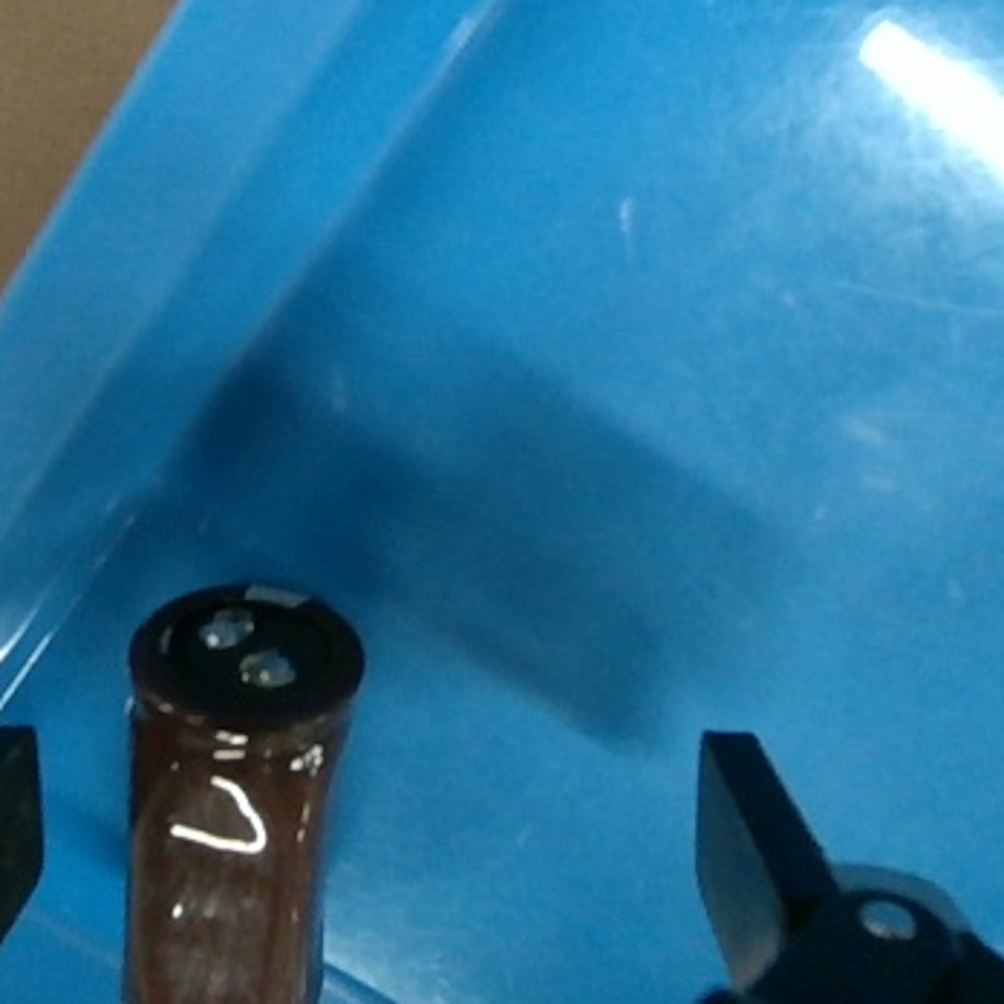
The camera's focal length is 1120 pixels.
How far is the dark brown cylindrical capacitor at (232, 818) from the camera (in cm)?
13.6
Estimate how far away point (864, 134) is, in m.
0.127
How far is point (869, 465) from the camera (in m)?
0.142
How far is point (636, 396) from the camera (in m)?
0.141
